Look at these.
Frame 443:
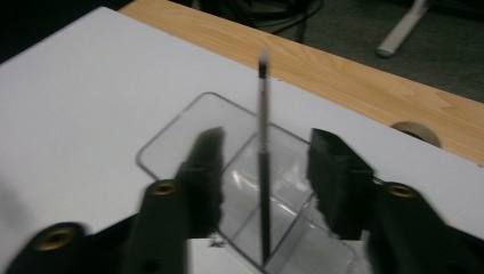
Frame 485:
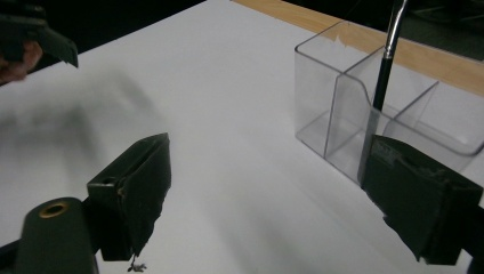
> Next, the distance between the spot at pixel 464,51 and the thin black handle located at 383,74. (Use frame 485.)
Straight line: 1.605 m.
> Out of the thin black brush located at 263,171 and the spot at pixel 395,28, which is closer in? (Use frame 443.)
Should be the thin black brush located at 263,171.
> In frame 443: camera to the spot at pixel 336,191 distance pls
About 0.077 m from the camera.
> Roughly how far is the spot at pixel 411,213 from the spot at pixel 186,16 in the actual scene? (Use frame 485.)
It comes to 0.550 m.
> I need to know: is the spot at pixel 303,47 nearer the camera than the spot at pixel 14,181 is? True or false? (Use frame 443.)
False
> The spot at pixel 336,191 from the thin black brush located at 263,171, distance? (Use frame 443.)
That's roughly 0.072 m.
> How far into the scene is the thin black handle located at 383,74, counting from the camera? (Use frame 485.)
I'd estimate 0.184 m.
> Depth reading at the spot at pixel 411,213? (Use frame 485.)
Looks like 0.071 m.
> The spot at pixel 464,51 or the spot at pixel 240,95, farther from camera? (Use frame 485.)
The more distant is the spot at pixel 464,51.
